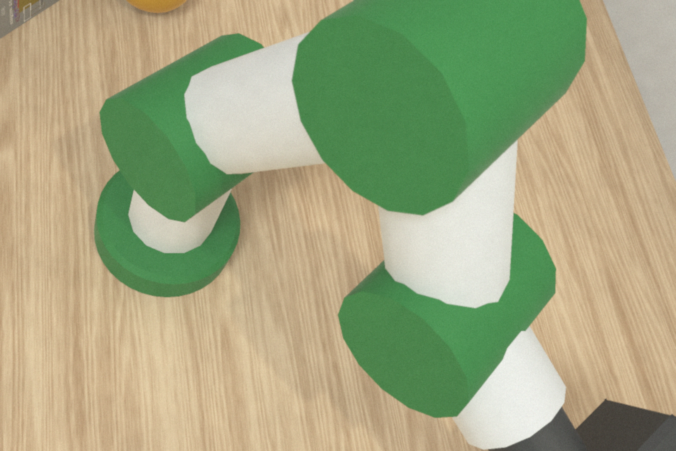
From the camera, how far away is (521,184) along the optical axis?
70.2 cm

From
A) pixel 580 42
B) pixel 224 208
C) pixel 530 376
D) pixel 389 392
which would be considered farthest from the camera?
pixel 224 208

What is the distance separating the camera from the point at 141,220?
0.481m

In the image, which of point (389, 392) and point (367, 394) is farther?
point (367, 394)

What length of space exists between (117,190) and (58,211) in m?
0.052

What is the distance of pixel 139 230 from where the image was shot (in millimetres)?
493

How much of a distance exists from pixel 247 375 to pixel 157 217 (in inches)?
5.48

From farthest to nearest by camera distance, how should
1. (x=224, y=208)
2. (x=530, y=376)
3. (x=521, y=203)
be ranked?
(x=521, y=203) → (x=224, y=208) → (x=530, y=376)

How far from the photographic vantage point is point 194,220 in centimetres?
46.3

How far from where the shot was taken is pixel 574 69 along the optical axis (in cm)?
27.7

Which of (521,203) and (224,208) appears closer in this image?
(224,208)

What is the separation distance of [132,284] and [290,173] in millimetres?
171

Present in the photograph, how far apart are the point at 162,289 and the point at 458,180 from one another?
31.8 centimetres

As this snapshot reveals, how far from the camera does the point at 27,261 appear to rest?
1.647 ft

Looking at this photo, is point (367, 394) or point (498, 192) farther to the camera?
point (367, 394)

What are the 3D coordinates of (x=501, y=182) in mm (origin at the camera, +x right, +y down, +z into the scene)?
(66, -17, 287)

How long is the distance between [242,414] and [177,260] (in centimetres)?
11.9

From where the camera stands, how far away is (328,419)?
530mm

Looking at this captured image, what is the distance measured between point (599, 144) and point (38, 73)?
55.7cm

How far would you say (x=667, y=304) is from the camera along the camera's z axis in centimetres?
70.2

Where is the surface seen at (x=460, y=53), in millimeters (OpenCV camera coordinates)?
(39, -55, 227)

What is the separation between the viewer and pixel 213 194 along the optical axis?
39.4 cm

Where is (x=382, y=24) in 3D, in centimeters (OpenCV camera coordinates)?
(1.4, -6.4, 22.6)
